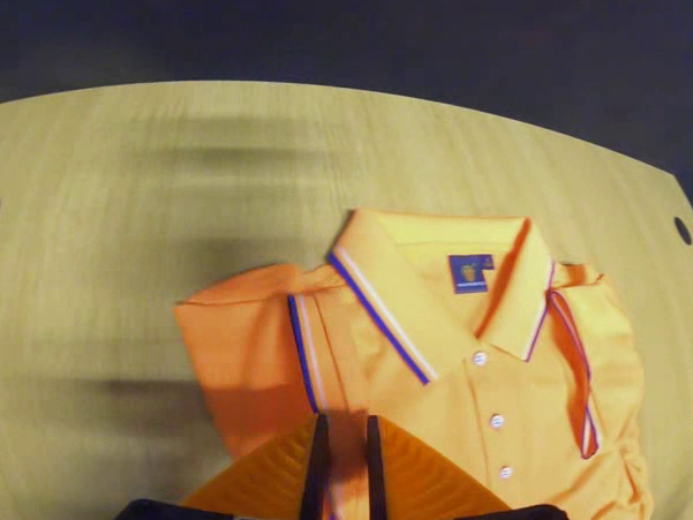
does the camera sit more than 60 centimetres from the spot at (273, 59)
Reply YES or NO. NO.
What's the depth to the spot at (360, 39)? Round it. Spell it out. Twenty-four centimetres.
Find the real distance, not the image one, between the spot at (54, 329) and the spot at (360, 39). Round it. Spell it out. Thirty centimetres.
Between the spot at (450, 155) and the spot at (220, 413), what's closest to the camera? The spot at (220, 413).
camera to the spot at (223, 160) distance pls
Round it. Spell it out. Twenty-three centimetres.
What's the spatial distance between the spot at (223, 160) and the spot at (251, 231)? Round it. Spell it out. Seven centimetres.
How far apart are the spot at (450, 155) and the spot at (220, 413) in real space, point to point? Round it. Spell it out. Twenty-eight centimetres.
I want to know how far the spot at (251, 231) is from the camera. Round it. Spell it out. Twenty-two centimetres.
